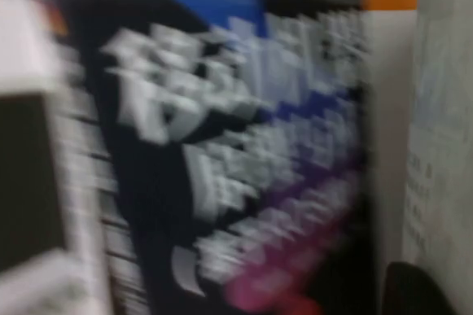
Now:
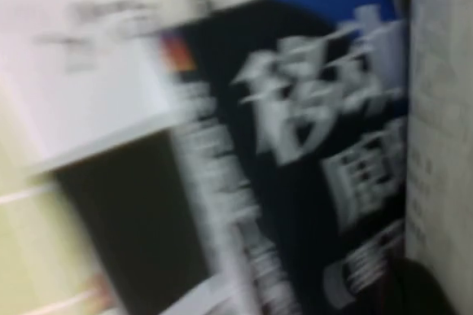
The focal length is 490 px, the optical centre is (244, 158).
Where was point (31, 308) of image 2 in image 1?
out of view
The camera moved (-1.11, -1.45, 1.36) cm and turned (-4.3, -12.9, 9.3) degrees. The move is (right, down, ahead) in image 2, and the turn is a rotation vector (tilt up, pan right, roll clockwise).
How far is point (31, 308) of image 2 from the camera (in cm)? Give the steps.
In image 1: out of view, so can't triangulate
Depth by eye: about 18.2 cm
